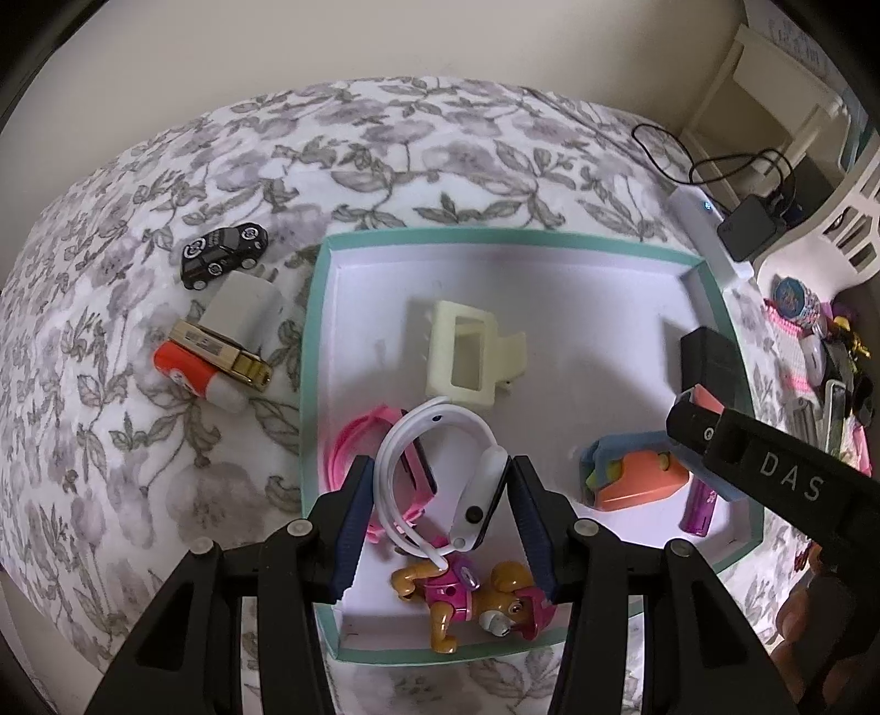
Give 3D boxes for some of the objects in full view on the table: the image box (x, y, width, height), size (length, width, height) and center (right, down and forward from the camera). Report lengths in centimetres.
- white power adapter: [199, 271, 84, 82]; [4.4, 4.4, 2.5]; [-11.8, -2.9, 18.3] cm

